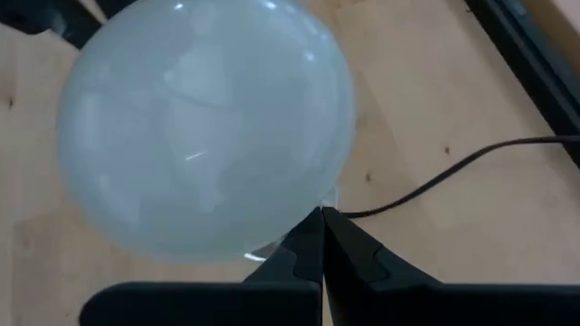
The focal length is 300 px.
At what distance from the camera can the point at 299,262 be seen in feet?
0.217

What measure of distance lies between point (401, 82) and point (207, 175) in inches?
9.59

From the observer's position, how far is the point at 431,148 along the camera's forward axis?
264 millimetres

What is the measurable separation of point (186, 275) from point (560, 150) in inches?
13.02

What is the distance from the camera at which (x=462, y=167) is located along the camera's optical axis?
256 millimetres

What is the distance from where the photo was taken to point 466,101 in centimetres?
27.6

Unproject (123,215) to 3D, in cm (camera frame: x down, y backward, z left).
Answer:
(1.8, -10.3, 5.7)

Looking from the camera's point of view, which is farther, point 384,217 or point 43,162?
point 43,162

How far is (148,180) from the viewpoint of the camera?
0.338 ft

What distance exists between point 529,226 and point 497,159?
58 millimetres

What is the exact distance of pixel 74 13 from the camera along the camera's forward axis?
0.403 ft

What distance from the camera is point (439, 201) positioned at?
249mm

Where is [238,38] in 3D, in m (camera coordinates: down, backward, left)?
(-0.044, -0.107, 0.018)

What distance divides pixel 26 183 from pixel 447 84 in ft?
1.352

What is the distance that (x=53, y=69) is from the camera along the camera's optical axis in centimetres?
33.6

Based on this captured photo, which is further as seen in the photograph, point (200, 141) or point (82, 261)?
point (82, 261)

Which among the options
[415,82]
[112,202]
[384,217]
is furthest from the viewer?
[415,82]
